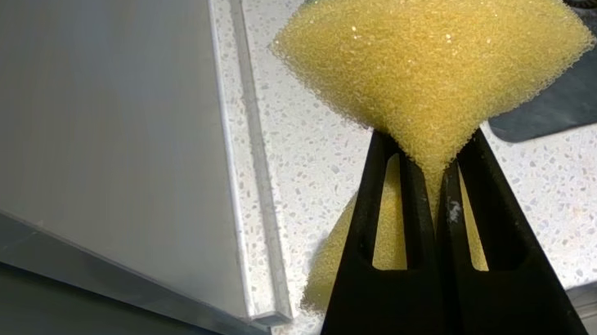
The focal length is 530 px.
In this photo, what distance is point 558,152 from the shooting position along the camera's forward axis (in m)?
0.334

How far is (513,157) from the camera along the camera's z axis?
339 mm

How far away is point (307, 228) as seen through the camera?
33.7 centimetres

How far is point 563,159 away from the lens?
33.2 cm

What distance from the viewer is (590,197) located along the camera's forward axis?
0.319 metres

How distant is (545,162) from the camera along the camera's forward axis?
333 millimetres
